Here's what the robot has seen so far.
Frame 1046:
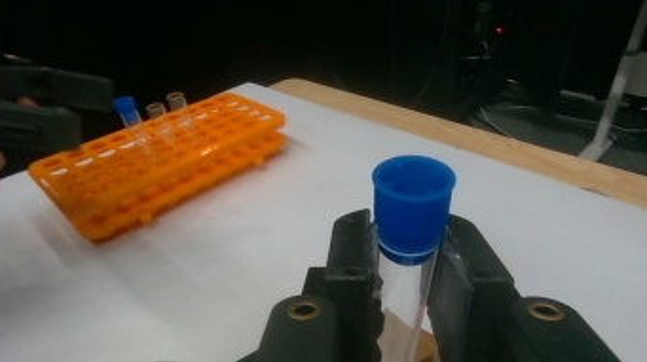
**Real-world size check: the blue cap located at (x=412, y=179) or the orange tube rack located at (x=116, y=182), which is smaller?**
The blue cap

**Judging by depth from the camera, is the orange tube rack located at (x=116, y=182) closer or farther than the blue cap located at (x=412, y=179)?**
Farther

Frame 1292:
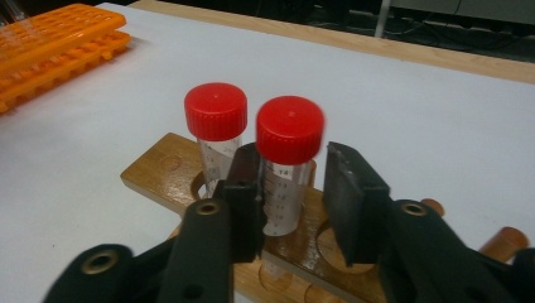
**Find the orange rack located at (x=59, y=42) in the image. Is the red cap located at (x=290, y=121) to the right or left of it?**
Right

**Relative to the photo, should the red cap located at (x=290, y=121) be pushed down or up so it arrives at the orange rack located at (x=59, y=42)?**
Up

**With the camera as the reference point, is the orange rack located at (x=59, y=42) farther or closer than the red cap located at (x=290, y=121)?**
Farther

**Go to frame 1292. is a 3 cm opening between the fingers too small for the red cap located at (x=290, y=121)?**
No

